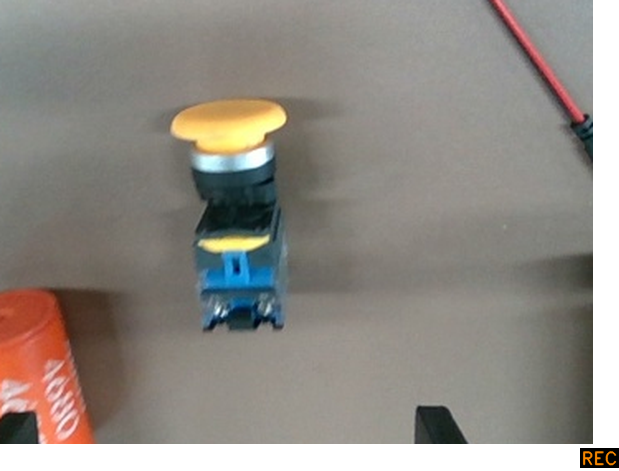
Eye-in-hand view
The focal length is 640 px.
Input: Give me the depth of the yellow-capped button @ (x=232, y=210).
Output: 220 millimetres
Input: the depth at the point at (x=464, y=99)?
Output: 229 millimetres
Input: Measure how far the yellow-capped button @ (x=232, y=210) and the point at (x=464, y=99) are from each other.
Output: 92 millimetres
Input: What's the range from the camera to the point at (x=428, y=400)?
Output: 278 millimetres
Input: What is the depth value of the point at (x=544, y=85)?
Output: 226 millimetres
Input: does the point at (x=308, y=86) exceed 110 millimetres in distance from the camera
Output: Yes
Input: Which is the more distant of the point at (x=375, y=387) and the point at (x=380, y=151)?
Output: The point at (x=375, y=387)
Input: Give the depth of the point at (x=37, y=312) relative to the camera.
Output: 247 millimetres
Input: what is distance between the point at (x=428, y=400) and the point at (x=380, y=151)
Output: 112 millimetres
